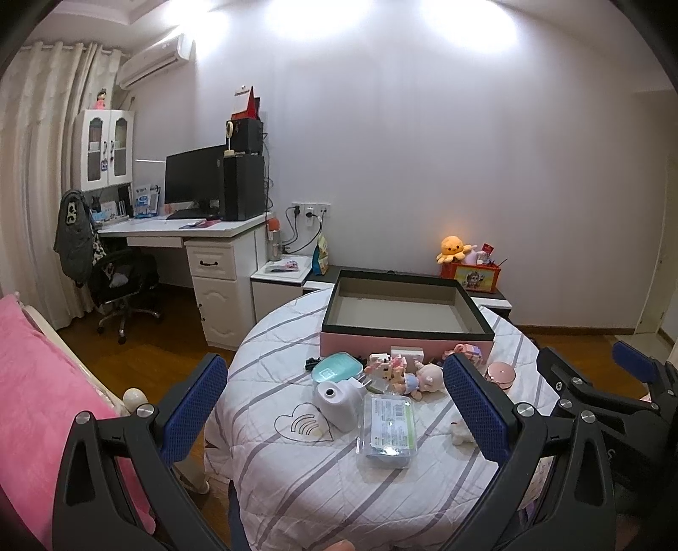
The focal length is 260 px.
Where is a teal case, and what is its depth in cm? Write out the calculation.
Pixel: (334, 368)
Edge pixels: (311, 374), (359, 361)
Size in the image = √((359 − 311)² + (374 − 361)²) = 50 px
Actual size ≈ 6.6 cm
Depth = focal length × actual size / size in the image = 260 × 6.6 / 50 = 34.3 cm
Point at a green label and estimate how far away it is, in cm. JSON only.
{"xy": [387, 428], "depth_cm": 23.9}
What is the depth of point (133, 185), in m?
1.756
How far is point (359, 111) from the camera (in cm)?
132.3
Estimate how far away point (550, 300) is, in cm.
149.8
